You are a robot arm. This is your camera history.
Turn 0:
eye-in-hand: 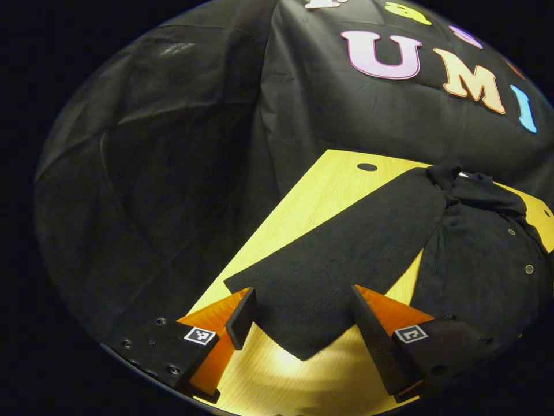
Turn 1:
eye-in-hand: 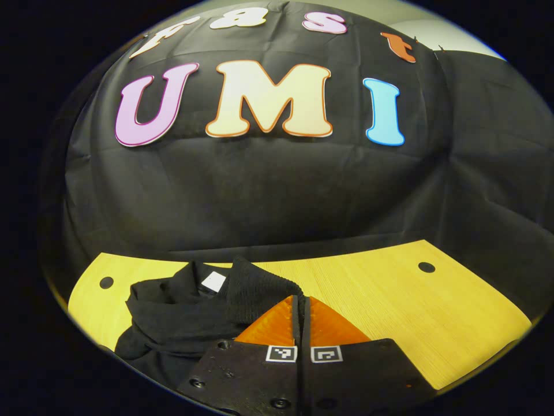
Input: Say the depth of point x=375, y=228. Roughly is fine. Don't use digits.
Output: fifty-eight centimetres
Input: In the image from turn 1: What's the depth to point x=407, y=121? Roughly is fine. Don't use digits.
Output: forty-eight centimetres
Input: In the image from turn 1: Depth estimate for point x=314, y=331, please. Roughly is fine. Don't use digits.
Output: seven centimetres
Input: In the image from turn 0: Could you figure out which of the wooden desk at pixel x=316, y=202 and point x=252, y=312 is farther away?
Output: the wooden desk at pixel x=316, y=202
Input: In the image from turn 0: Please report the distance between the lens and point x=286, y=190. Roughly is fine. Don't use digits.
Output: ninety centimetres
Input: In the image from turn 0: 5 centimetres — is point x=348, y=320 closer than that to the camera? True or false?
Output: false
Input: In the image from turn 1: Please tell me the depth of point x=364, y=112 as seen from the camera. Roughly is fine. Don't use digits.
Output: forty-six centimetres
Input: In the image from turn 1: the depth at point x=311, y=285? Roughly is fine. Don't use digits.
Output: thirty-five centimetres
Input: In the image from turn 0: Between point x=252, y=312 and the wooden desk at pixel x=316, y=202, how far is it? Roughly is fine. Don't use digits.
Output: twenty-one centimetres
